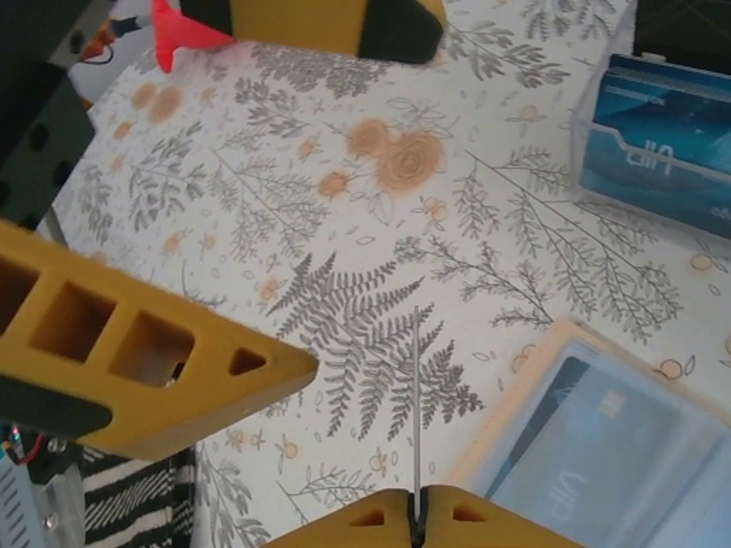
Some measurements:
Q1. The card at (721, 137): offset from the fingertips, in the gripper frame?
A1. 12.5cm right; 3.6cm up; 16.7cm forward

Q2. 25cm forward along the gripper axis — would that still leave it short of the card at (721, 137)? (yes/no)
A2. No

